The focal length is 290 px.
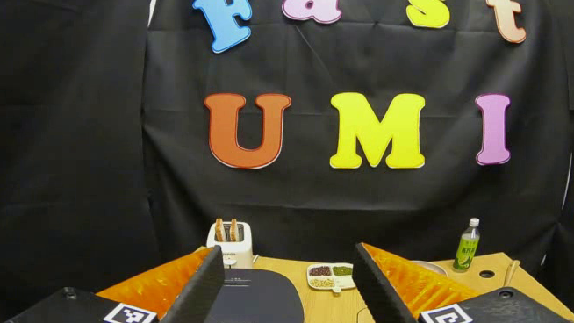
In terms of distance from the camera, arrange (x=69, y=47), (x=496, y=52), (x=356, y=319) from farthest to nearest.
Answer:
(x=496, y=52) → (x=69, y=47) → (x=356, y=319)

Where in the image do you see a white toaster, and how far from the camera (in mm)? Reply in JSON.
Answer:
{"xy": [231, 243], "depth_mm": 678}

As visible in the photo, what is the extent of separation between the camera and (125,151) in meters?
0.91

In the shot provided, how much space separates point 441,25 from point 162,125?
1150 millimetres

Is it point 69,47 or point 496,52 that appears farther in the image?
point 496,52

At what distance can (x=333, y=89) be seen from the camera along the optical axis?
2.995 ft

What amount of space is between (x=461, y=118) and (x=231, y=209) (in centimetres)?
90.8

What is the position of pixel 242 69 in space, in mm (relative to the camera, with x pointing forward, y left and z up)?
(944, 162, 369)

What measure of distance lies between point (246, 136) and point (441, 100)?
720mm

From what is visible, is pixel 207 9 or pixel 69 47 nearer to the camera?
pixel 69 47

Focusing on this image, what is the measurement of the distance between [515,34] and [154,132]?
1499 millimetres

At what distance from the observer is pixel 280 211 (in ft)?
3.14

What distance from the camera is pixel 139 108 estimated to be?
3.103 feet

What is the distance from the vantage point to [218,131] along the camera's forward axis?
972 millimetres

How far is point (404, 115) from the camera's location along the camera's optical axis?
2.948 ft

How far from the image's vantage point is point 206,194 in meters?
0.99

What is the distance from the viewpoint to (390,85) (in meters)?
0.88

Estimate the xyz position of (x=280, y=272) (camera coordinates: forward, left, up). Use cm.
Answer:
(78.8, 2.2, -38.3)
